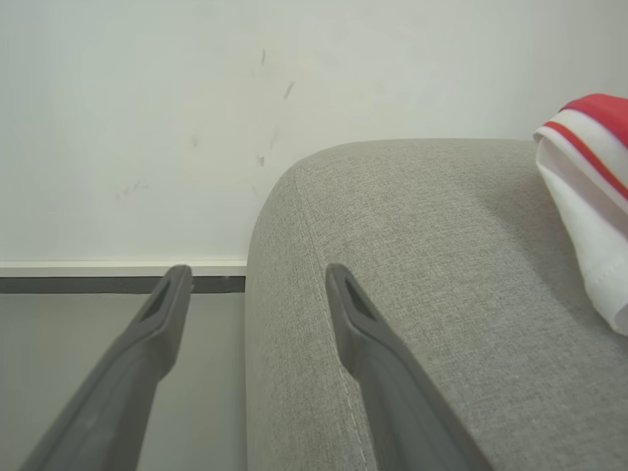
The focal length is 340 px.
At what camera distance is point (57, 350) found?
1.500ft

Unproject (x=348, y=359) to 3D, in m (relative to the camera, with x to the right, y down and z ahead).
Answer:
(0.009, 0.032, 0.086)

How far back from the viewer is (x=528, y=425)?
4.43 inches

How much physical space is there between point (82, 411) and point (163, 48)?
432 mm

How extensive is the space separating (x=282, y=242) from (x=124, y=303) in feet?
1.45

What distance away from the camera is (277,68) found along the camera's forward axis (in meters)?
0.41

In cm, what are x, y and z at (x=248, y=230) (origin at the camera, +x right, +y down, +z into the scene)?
(-10.2, -0.9, 52.8)

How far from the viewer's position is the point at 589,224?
0.15m

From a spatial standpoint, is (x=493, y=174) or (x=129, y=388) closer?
(x=129, y=388)

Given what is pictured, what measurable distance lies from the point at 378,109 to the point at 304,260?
313 mm

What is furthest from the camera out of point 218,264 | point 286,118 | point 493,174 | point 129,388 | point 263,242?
point 218,264

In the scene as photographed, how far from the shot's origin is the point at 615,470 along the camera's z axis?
10.0 cm

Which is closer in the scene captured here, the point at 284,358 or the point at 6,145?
the point at 284,358

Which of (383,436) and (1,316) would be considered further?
(1,316)

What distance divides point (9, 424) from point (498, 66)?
0.77 metres

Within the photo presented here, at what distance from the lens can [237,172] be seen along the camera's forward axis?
476 millimetres

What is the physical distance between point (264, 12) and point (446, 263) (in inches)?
13.84

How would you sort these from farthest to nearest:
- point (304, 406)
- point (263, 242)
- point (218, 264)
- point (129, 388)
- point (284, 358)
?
point (218, 264), point (263, 242), point (284, 358), point (304, 406), point (129, 388)

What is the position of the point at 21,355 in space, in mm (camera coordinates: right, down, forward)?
(-443, 180, 440)

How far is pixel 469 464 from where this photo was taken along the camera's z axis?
0.05 m

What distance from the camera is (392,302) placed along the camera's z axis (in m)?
0.16

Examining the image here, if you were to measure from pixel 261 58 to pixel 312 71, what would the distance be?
62 millimetres

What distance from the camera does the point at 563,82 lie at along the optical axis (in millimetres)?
468
